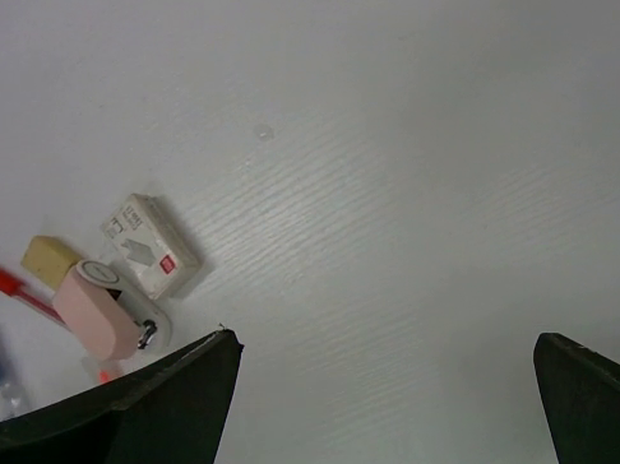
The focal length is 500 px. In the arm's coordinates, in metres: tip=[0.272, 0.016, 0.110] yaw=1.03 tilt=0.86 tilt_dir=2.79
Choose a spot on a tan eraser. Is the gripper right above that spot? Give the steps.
Tan eraser: pixel (49, 259)
Going straight down, the gripper lands at: (434, 310)
Offset right in the picture: about -0.227 m
Offset up in the picture: about 0.028 m
Picture right, in the arm's axes = (cos(yaw), sin(yaw)) = (cos(1.03), sin(1.03)) = (0.515, 0.857)
Picture up, in the arm's axes = (-sin(yaw), cos(yaw)) = (-0.857, 0.515)
Move = offset right * picture right + offset up * picture up = -0.227 * (0.515, 0.857) + 0.028 * (-0.857, 0.515) = (-0.141, -0.180) m
Target = tip + move = (0.272, 0.016) + (-0.141, -0.180) = (0.131, -0.164) m
Length of the move = sqrt((-0.141)^2 + (-0.180)^2) = 0.229 m
Lined up (within 0.02 m)? 0.229 >= 0.02, so no
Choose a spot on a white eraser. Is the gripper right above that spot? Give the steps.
White eraser: pixel (156, 255)
Going straight down, the gripper lands at: (434, 310)
Offset right in the picture: about -0.150 m
Offset up in the picture: about 0.029 m
Picture right, in the arm's axes = (cos(yaw), sin(yaw)) = (cos(1.03), sin(1.03)) = (0.515, 0.857)
Picture up, in the arm's axes = (-sin(yaw), cos(yaw)) = (-0.857, 0.515)
Move = offset right * picture right + offset up * picture up = -0.150 * (0.515, 0.857) + 0.029 * (-0.857, 0.515) = (-0.102, -0.114) m
Target = tip + move = (0.272, 0.016) + (-0.102, -0.114) = (0.170, -0.098) m
Length of the move = sqrt((-0.102)^2 + (-0.114)^2) = 0.153 m
Lined up (within 0.02 m)? 0.153 >= 0.02, so no
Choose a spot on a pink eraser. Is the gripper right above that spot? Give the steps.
Pink eraser: pixel (105, 329)
Going straight down, the gripper lands at: (434, 310)
Offset right in the picture: about -0.164 m
Offset up in the picture: about -0.009 m
Picture right, in the arm's axes = (cos(yaw), sin(yaw)) = (cos(1.03), sin(1.03)) = (0.515, 0.857)
Picture up, in the arm's axes = (-sin(yaw), cos(yaw)) = (-0.857, 0.515)
Move = offset right * picture right + offset up * picture up = -0.164 * (0.515, 0.857) + (-0.009) * (-0.857, 0.515) = (-0.077, -0.145) m
Target = tip + move = (0.272, 0.016) + (-0.077, -0.145) = (0.195, -0.129) m
Length of the move = sqrt((-0.077)^2 + (-0.145)^2) = 0.164 m
Lined up (within 0.02 m)? 0.164 >= 0.02, so no
